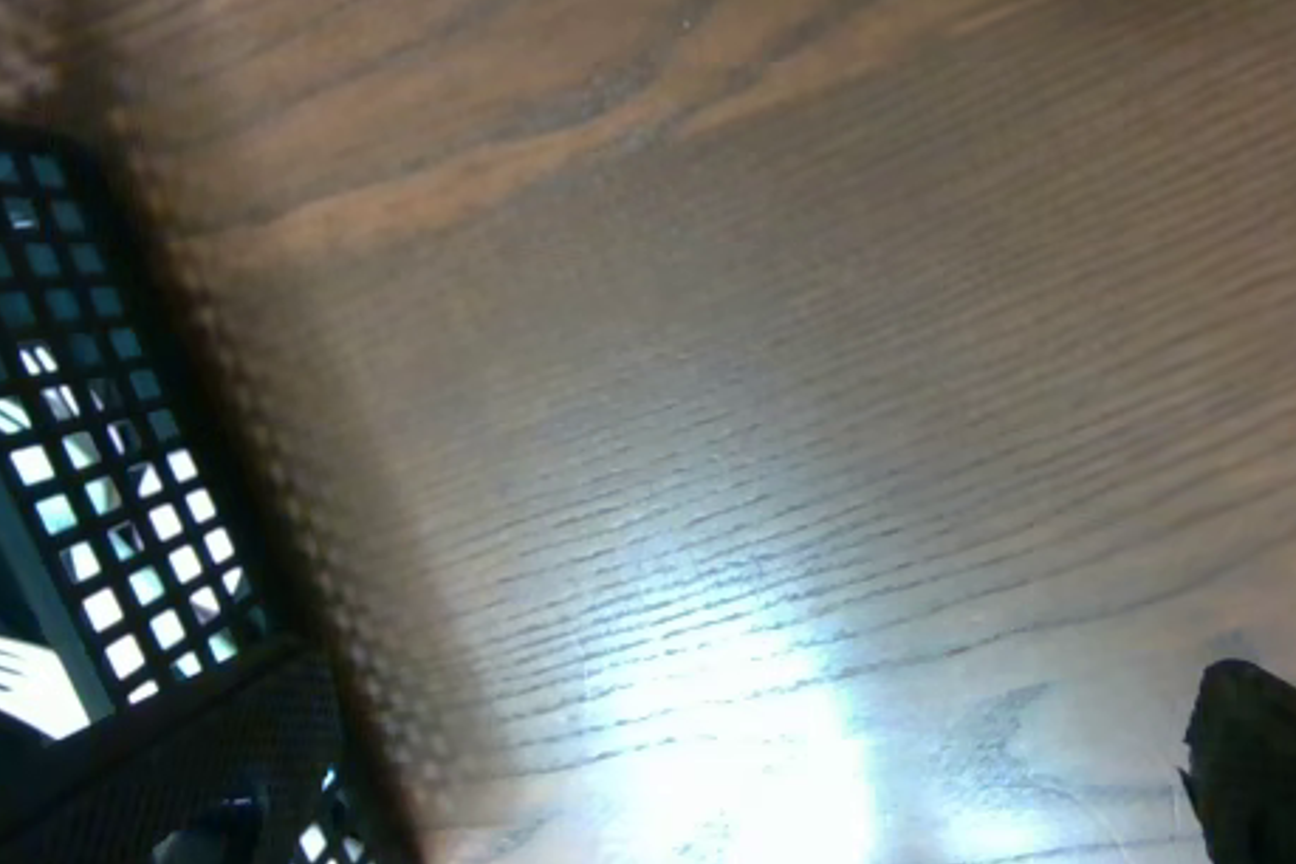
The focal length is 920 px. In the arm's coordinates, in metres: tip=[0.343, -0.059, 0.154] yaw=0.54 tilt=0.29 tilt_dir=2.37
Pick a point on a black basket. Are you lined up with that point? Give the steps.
Black basket: at (57, 515)
Where the gripper would land: (803, 421)
Offset right in the image ~ -0.167 m
Offset up in the image ~ -0.012 m
Image right, in the arm's axes = (cos(yaw), sin(yaw)) = (cos(0.54), sin(0.54)) = (0.858, 0.514)
Image up, in the arm's axes = (-sin(yaw), cos(yaw)) = (-0.514, 0.858)
Move = offset right * image right + offset up * image up = -0.167 * (0.858, 0.514) + (-0.012) * (-0.514, 0.858) = (-0.137, -0.096) m
Target = tip + move = (0.343, -0.059) + (-0.137, -0.096) = (0.206, -0.155) m
Length of the move = sqrt((-0.137)**2 + (-0.096)**2) = 0.167 m
Lined up (within 0.02 m)? 0.167 >= 0.02, so no
